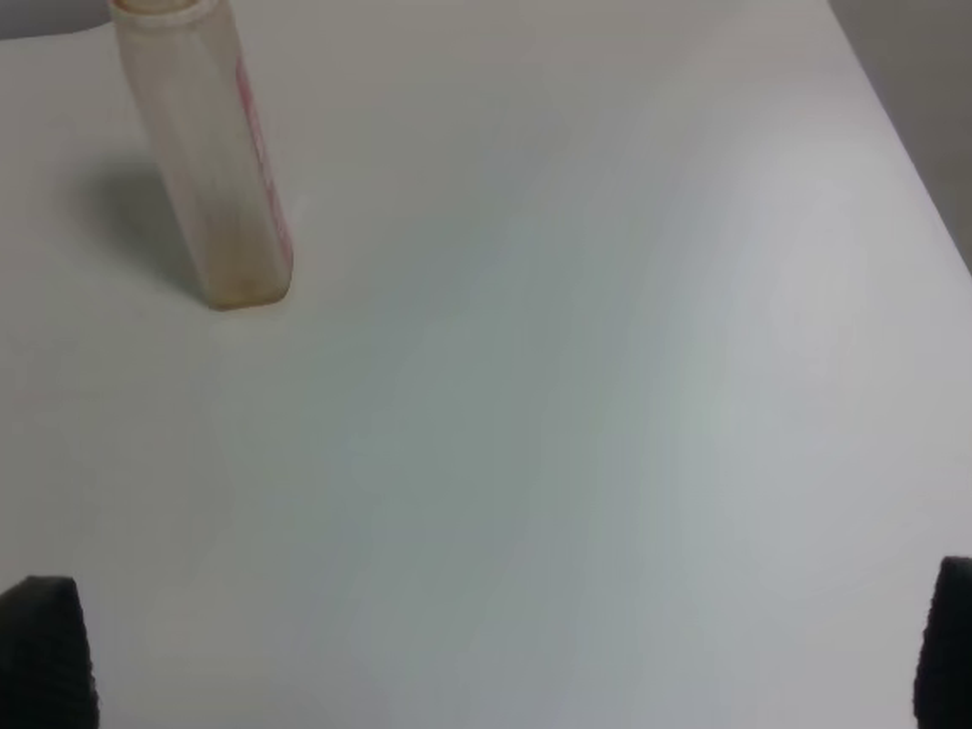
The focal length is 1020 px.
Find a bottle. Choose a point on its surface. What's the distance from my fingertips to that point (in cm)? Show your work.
Where the fingertips would meet: pixel (516, 675), depth ≈ 12.0 cm
Bottle: pixel (209, 153), depth ≈ 39.2 cm
Ahead = object depth - fingertip depth = 39.2 - 12.0 = 27.2 cm
Right of the fingertips ≈ -10.6 cm
Down from the fingertips ≈ -13.0 cm
Straight-line distance = √(ahead² + right² + down²) = √(27.2² + (-10.6)² + (-13.0)²) = 32.0 cm
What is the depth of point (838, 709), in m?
0.342
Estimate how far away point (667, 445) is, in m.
0.412
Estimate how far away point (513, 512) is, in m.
0.394
